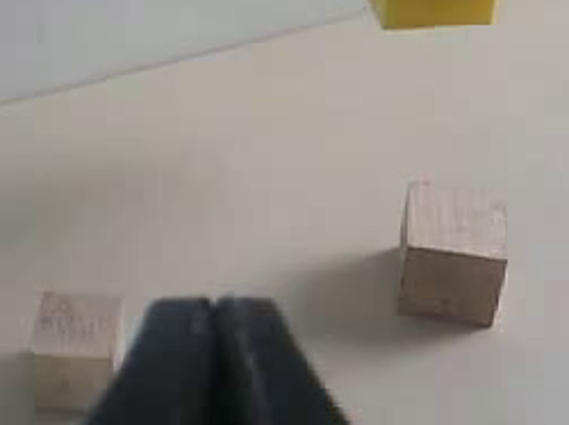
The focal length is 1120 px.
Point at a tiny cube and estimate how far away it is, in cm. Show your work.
Position in the image: (73, 348)
Edges: (76, 415), (81, 294)
Span in pixels = √((81 - 76)² + (415 - 294)²) = 121 px
True span ≈ 5.5 cm
Distance from the camera = focal length · true span / span in pixels = 1120 · 5.5 / 121 = 50.9 cm
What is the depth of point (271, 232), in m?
0.623
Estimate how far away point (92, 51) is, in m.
0.721
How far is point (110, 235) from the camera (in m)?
0.620
